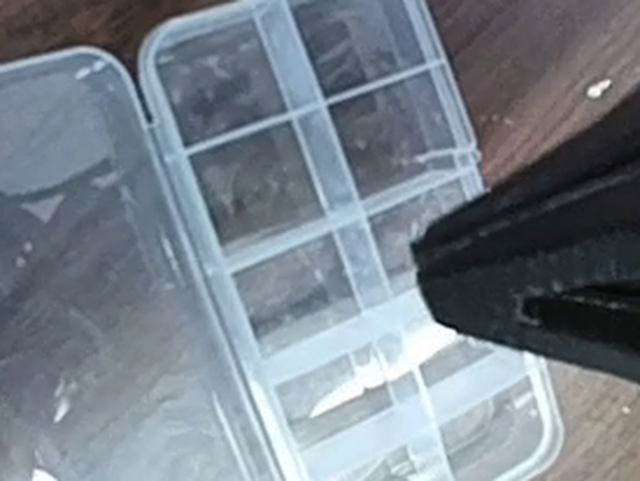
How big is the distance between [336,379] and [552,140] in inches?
3.45

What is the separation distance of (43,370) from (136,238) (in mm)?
35

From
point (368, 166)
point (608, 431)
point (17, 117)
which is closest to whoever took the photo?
point (17, 117)

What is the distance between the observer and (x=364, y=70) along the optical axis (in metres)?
0.176

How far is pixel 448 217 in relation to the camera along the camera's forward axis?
0.122 m

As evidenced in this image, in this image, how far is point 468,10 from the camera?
0.194 meters

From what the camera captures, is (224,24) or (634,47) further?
(634,47)

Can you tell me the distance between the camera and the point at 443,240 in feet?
0.395

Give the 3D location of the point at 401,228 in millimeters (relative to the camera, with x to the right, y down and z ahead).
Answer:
(19, -3, 179)

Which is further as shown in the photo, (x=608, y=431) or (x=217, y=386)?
(x=608, y=431)

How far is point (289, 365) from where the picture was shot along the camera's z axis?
170mm

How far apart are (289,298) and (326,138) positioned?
3.6 centimetres

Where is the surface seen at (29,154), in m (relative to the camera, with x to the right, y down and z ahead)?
(-0.061, -0.018, 0.157)

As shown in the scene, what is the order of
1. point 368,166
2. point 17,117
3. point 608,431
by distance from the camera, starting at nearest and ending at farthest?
point 17,117 → point 368,166 → point 608,431

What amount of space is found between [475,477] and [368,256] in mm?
64

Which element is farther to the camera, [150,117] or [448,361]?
[448,361]

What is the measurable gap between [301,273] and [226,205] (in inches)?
0.87

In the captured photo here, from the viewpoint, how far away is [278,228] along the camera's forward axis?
170 millimetres

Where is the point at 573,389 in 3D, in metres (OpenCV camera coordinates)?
(0.070, 0.042, 0.208)

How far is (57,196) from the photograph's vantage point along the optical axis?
0.159m

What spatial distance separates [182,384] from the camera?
17.0 centimetres

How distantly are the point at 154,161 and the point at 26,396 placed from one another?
5.8 centimetres

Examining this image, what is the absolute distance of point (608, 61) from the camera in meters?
0.211
